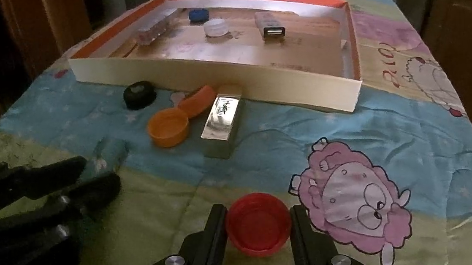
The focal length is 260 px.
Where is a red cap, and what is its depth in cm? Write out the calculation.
Position in the image: (259, 220)
Opposite edges: (258, 192), (258, 256)
Size in pixels = 256 - 192 = 64 px
Physical size ≈ 2.9 cm
Distance from the camera = focal length · physical size / size in pixels = 260 · 2.9 / 64 = 11.8 cm
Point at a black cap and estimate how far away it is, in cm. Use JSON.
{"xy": [139, 95], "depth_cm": 20.4}
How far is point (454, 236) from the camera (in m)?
0.12
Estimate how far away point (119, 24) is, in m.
0.29
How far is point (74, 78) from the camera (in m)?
0.25
